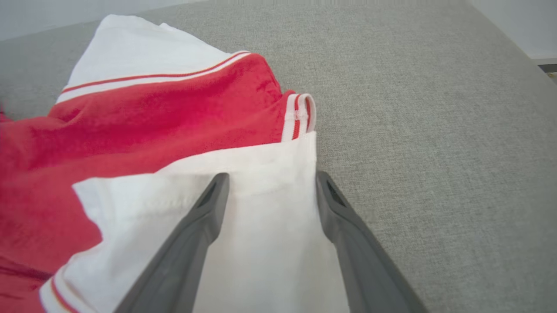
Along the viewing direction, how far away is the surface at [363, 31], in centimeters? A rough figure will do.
About 22 centimeters from the camera.

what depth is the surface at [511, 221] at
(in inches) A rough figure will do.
It's roughly 5 inches from the lens.

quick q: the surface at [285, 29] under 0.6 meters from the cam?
Yes

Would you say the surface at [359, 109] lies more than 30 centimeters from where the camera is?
No

